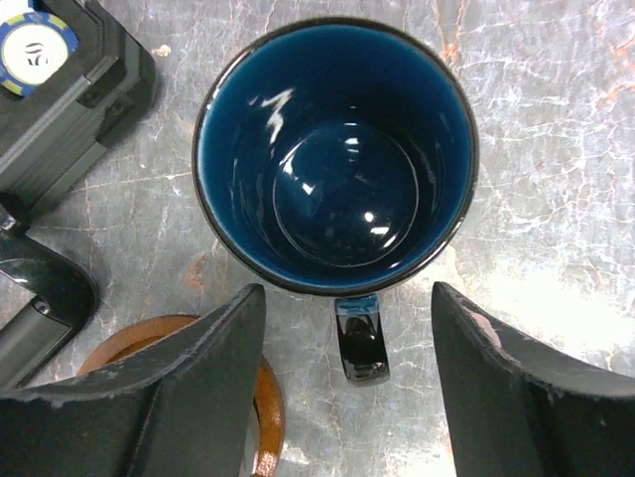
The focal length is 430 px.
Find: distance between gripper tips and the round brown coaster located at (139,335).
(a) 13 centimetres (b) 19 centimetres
(a)
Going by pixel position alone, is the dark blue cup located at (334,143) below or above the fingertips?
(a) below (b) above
(b)
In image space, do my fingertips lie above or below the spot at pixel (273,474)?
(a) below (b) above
(b)
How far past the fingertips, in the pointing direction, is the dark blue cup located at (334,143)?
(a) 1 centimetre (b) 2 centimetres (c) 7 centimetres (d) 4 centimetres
(c)
